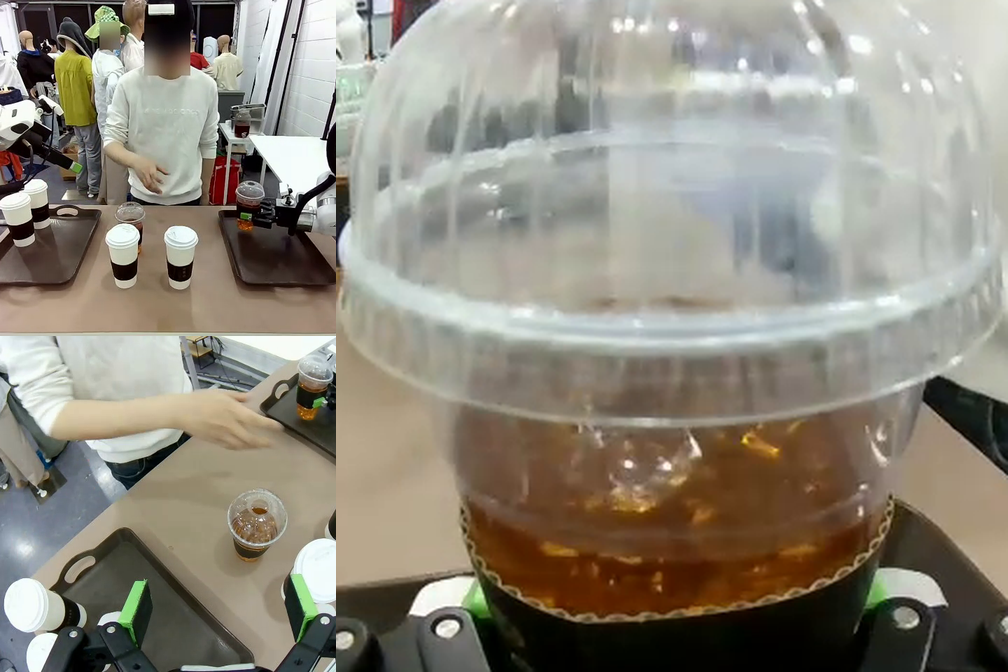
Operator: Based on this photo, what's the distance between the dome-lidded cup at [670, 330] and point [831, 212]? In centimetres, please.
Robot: approximately 2.3 cm
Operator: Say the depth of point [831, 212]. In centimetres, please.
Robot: approximately 7.6 cm
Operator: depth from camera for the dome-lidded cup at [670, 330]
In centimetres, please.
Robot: approximately 7.2 cm
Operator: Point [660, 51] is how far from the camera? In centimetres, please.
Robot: approximately 7.5 cm
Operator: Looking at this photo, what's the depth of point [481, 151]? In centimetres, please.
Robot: approximately 7.8 cm
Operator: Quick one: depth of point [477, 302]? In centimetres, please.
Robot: approximately 7.8 cm
